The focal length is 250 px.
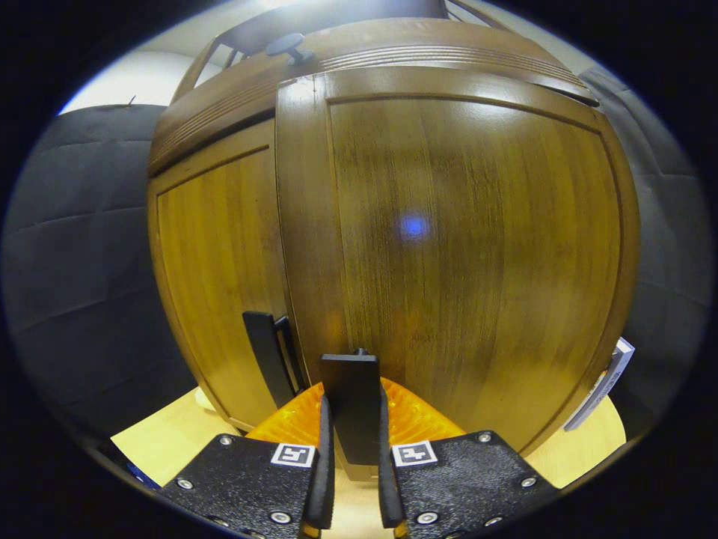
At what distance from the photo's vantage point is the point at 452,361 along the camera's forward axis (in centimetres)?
16.2

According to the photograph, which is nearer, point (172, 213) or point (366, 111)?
point (366, 111)

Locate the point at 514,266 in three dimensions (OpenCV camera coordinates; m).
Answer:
(0.103, -0.003, 0.134)

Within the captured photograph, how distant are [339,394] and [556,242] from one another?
6.84 inches

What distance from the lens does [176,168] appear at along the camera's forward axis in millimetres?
193

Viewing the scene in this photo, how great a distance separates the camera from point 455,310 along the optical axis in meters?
0.15

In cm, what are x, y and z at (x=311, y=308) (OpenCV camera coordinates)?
(-3.6, 3.4, 17.6)

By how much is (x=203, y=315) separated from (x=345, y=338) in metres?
0.18

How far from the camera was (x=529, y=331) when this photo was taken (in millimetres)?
139

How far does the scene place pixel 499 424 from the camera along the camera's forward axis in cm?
16.3

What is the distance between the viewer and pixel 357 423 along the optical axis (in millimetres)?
109

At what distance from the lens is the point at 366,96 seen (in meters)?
0.13

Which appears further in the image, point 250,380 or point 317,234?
point 250,380

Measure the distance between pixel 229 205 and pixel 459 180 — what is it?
185 mm

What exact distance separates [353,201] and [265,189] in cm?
7.5

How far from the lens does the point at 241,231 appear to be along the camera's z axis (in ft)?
0.60
